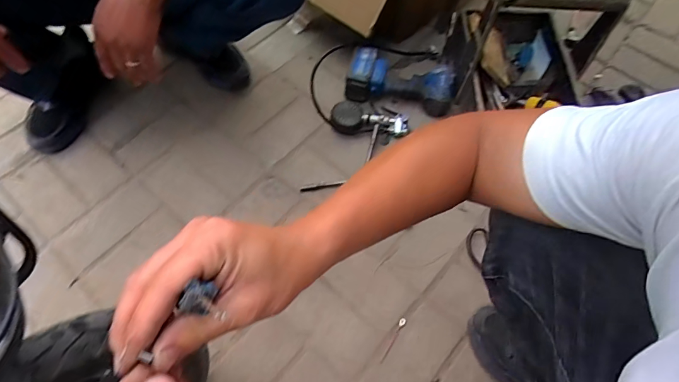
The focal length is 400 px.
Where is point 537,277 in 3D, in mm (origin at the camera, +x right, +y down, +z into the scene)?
(184, 80, 366)

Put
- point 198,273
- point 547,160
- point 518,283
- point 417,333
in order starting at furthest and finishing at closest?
point 417,333 > point 518,283 > point 547,160 > point 198,273

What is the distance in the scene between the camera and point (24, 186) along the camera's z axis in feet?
2.68

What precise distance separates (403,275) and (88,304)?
577 millimetres

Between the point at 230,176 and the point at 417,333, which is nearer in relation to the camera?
the point at 417,333

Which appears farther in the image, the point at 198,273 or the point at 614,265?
the point at 614,265

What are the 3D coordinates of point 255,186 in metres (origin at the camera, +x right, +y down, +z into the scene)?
(-0.173, -0.010, 0.820)

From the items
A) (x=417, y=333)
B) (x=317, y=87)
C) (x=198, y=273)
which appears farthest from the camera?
(x=317, y=87)

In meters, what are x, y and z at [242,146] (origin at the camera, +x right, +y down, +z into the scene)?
(-0.205, -0.094, 0.836)

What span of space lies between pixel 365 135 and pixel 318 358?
45.6 centimetres

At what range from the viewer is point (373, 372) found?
672mm

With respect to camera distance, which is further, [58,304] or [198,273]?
[58,304]

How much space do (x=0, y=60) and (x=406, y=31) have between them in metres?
0.77

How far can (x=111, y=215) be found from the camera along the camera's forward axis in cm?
79.3

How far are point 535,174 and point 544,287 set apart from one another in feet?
0.41

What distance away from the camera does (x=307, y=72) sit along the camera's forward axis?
986mm

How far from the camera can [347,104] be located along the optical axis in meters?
0.85

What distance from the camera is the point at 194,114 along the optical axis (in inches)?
35.08

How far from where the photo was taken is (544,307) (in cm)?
36.8

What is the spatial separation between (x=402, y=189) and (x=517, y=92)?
23.57 inches

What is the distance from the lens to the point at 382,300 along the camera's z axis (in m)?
0.72

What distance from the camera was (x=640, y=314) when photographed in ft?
1.03

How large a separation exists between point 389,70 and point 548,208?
2.194 ft
